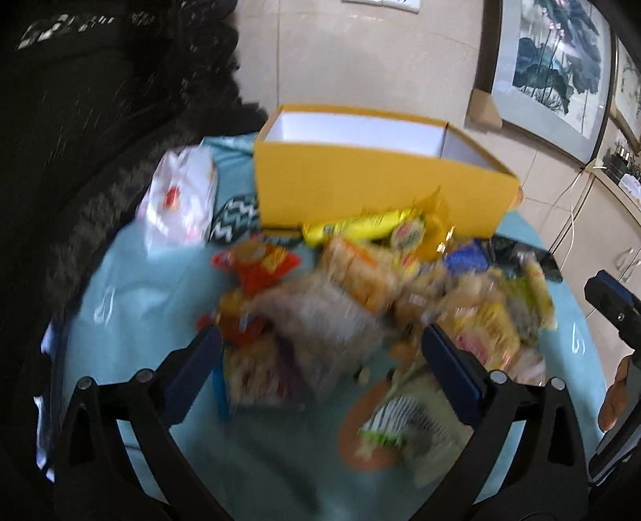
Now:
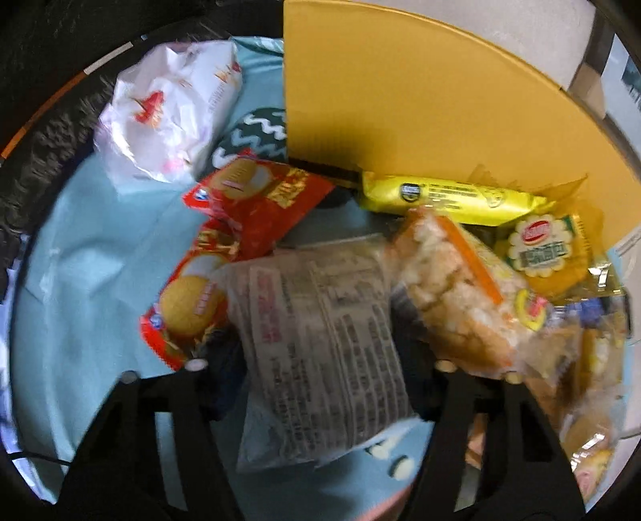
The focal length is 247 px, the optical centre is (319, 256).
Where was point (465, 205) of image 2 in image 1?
[360, 229]
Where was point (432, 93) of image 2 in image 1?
[327, 177]
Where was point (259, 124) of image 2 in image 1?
[238, 206]
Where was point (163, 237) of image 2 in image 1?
[195, 277]
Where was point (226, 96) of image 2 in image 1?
[213, 188]
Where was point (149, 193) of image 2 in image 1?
[176, 253]
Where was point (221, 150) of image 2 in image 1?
[219, 225]
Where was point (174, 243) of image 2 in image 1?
[203, 279]
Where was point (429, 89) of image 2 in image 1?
[326, 176]
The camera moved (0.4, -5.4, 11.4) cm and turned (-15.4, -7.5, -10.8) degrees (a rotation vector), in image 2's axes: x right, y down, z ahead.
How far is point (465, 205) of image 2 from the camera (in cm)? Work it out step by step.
Same point in image 1: (360, 229)
Lens distortion: too large to triangulate
Depth ≈ 11.8 cm
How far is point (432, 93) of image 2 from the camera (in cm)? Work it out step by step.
Same point in image 1: (327, 177)
Lens distortion: too large to triangulate
Depth ≈ 8.9 cm
